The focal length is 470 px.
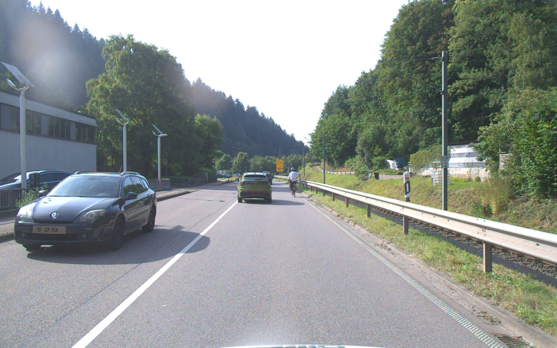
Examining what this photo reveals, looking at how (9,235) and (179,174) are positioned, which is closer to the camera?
(9,235)

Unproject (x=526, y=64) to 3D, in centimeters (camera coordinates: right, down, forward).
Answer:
(2889, -1207, 5565)

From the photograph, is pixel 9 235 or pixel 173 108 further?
pixel 173 108

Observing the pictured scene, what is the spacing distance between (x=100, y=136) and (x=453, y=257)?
1739 inches

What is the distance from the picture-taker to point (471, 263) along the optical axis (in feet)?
23.7

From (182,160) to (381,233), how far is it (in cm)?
4052

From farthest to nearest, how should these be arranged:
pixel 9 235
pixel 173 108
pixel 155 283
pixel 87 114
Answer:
1. pixel 173 108
2. pixel 87 114
3. pixel 9 235
4. pixel 155 283

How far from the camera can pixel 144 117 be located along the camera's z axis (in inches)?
2030

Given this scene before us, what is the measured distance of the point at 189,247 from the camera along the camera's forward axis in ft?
31.5

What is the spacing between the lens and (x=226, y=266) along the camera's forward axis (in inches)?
302

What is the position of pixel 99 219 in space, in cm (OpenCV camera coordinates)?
(-364, 91, 931)

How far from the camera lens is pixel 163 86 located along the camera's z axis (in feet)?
168

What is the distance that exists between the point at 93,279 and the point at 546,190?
1946 centimetres

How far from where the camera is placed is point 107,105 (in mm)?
49163

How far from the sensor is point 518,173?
21.7 m

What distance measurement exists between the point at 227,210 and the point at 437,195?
18.5 m

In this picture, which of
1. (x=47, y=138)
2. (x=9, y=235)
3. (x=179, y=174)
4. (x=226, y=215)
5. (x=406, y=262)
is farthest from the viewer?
(x=179, y=174)

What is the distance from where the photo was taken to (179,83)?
5369 centimetres

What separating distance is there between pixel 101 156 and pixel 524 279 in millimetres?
47772

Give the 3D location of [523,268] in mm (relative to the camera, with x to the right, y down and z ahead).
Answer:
(3720, 1429, 7235)

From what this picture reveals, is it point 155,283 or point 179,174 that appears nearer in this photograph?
point 155,283

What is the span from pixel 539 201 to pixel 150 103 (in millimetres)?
39220

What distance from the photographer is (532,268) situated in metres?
7.15
